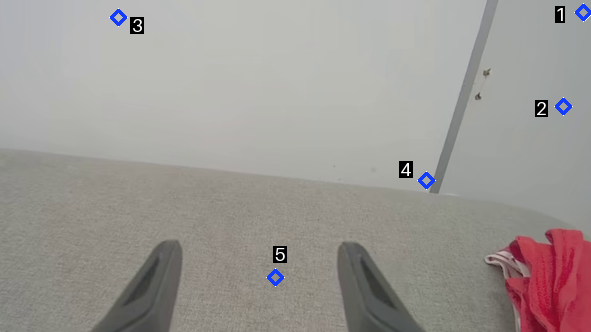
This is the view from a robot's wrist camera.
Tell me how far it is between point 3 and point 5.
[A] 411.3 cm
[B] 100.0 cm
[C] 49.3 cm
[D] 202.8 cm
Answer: C
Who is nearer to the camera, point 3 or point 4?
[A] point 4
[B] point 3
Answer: B
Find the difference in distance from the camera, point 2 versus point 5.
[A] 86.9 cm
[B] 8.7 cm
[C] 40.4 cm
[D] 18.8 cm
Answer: C
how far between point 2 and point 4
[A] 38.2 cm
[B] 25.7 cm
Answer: B
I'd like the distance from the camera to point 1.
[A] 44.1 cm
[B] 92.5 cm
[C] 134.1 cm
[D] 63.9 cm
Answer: D
